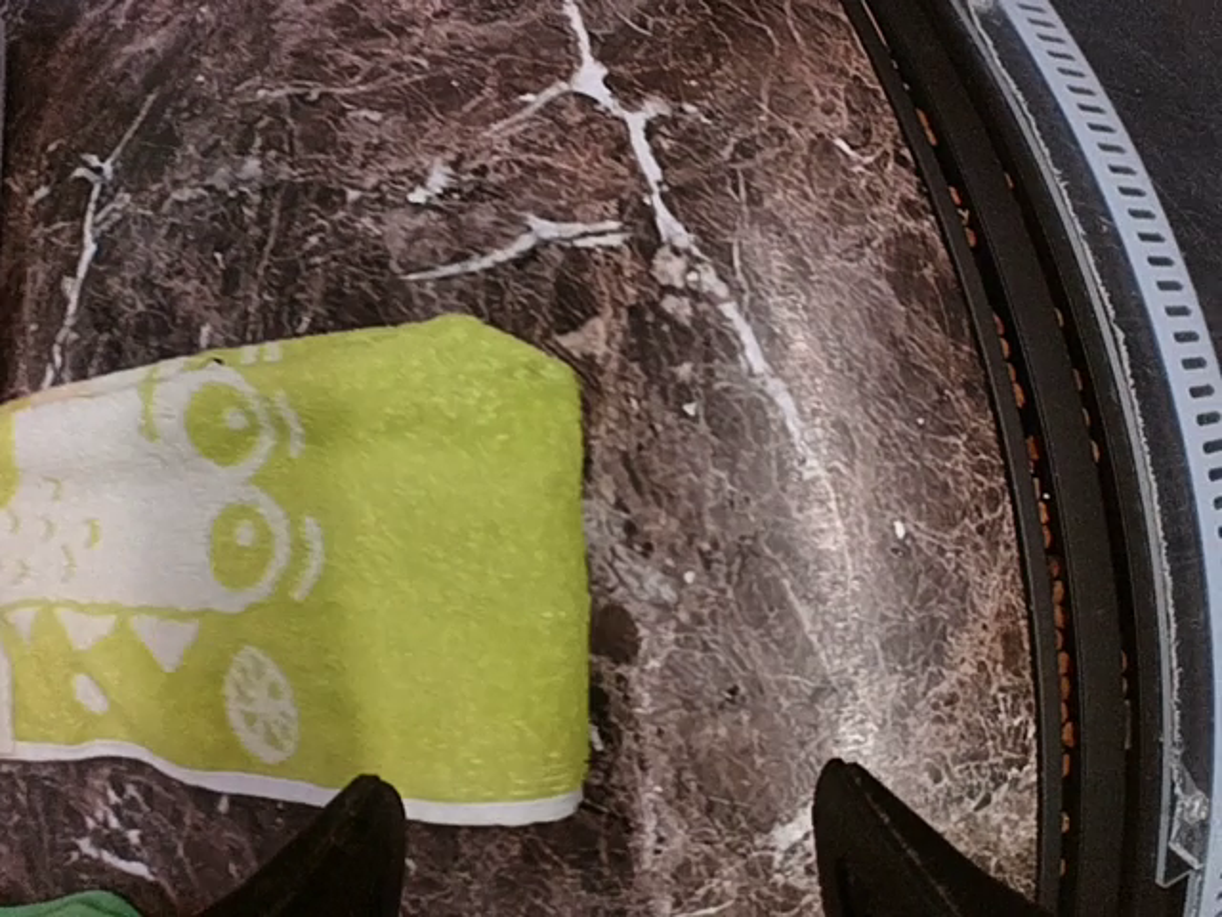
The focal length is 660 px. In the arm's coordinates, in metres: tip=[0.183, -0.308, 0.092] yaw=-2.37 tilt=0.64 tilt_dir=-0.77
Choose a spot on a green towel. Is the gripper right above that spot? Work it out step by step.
Green towel: at (294, 558)
Spot straight below the gripper: (614, 723)
Offset right in the image ≈ -0.085 m
Offset up in the image ≈ 0.043 m
Image right, in the arm's axes = (cos(yaw), sin(yaw)) = (cos(-2.37), sin(-2.37)) = (-0.717, -0.697)
Image up, in the arm's axes = (-sin(yaw), cos(yaw)) = (0.697, -0.717)
Move = offset right × image right + offset up × image up = -0.085 × (-0.717, -0.697) + 0.043 × (0.697, -0.717) = (0.091, 0.028) m
Target = tip + move = (0.183, -0.308) + (0.091, 0.028) = (0.274, -0.280) m
Distance to move = √(0.091² + 0.028²) = 0.095 m
Lined up (within 0.02 m)? 0.095 ≥ 0.02, so no
